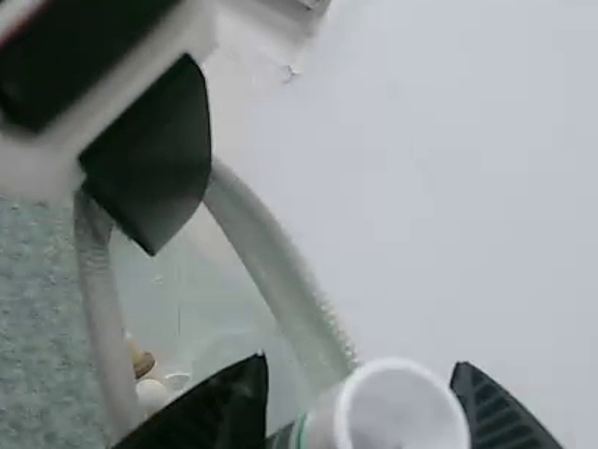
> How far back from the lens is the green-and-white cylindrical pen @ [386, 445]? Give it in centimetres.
10.4
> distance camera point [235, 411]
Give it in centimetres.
11.2
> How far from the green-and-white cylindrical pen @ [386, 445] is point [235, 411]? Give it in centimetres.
2.6
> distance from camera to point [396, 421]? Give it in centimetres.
10.4
